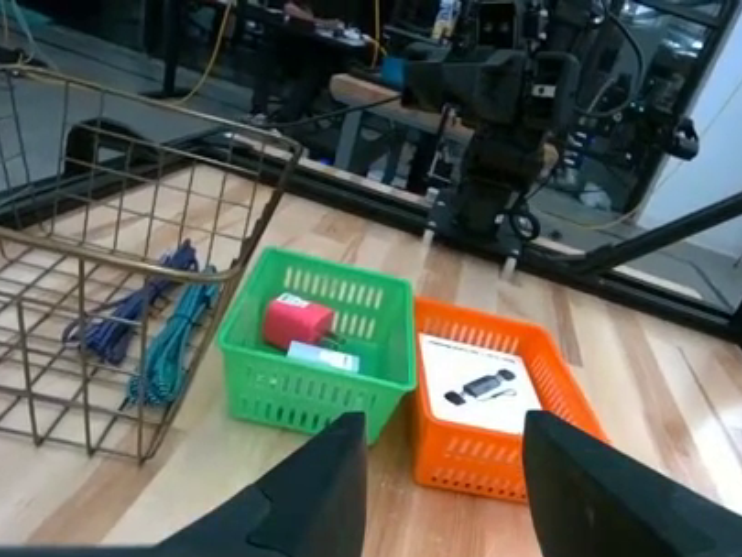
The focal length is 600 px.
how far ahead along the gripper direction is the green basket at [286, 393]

21.5 cm.

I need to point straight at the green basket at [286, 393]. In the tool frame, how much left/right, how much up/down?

Left: 7.5 cm; down: 9.3 cm.

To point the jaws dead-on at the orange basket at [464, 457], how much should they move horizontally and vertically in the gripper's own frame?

Right: 2.7 cm; down: 12.6 cm.

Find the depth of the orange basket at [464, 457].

34.1 cm.

